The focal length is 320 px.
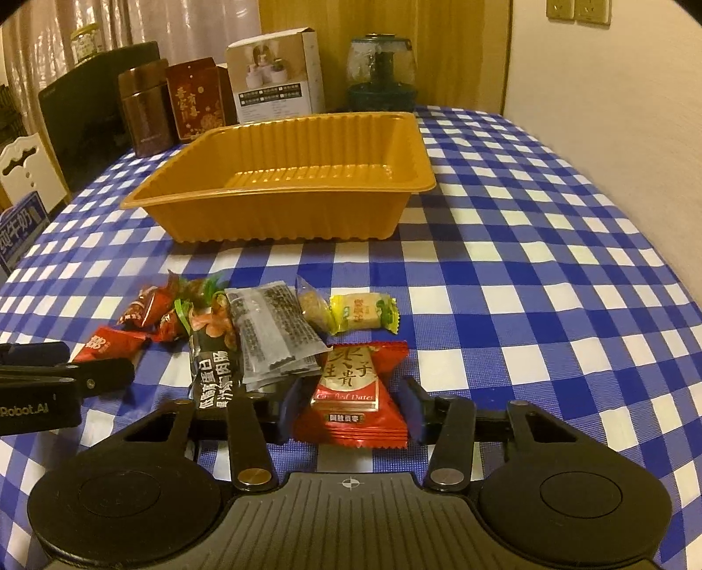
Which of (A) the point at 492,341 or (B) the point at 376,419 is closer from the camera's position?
(B) the point at 376,419

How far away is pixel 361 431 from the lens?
0.130 metres

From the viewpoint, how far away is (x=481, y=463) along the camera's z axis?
140mm

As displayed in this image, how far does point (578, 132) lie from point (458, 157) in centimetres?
21.6

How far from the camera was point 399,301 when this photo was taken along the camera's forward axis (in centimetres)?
22.1

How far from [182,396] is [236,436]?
0.131 meters

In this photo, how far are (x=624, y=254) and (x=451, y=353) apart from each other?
24.6cm

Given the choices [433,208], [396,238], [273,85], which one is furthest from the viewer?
[273,85]

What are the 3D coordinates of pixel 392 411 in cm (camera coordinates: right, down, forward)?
(1.8, 4.6, 13.3)

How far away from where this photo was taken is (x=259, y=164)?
38.8cm

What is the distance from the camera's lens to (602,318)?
197 millimetres

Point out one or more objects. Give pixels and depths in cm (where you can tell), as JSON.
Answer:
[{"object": "blue carton", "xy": [22, 228]}, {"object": "red date packet", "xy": [356, 394], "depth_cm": 13.9}, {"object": "empty orange tray", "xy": [272, 197], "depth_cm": 23.1}]

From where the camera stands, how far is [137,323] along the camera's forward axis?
0.203 metres

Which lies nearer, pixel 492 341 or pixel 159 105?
pixel 492 341

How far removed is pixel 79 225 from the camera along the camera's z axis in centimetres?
35.1

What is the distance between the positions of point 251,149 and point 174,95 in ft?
0.930

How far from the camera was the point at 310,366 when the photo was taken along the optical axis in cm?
15.8

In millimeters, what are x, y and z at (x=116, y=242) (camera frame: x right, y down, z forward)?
(-272, -70, 307)
